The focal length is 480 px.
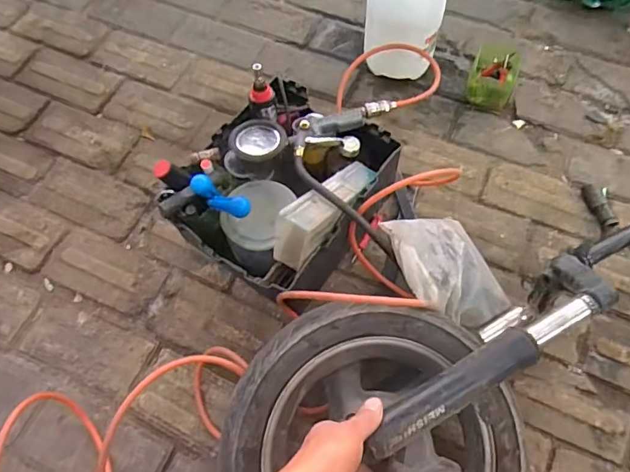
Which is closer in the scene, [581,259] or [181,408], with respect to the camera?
[581,259]

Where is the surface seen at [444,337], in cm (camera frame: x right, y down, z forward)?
(15.4, 12.1, 55.8)

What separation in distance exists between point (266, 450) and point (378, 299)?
212 mm

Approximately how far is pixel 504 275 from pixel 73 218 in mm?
702

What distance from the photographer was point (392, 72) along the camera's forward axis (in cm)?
86.9

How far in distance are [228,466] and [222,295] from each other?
0.271m

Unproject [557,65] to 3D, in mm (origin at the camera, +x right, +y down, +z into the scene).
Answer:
(460, -323, 883)

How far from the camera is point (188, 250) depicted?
764 millimetres

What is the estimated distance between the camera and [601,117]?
83.4 cm

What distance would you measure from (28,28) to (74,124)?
0.287 meters

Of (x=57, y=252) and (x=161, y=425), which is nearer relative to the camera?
(x=161, y=425)

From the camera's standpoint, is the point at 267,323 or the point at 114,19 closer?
the point at 267,323

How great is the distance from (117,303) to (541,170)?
723mm

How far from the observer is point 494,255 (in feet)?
2.384

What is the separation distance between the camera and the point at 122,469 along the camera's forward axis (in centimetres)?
63.5

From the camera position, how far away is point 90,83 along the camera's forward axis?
0.915 metres

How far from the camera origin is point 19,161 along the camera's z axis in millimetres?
855

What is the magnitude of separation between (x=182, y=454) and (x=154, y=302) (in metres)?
0.223

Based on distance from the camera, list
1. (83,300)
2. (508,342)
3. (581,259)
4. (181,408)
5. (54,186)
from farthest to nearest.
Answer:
(54,186), (83,300), (181,408), (581,259), (508,342)

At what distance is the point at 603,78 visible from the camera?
0.866 metres

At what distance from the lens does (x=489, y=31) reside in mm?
919

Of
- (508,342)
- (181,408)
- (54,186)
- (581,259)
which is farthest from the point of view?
(54,186)

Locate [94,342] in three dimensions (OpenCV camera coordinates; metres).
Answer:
(-0.326, 0.157, 0.720)
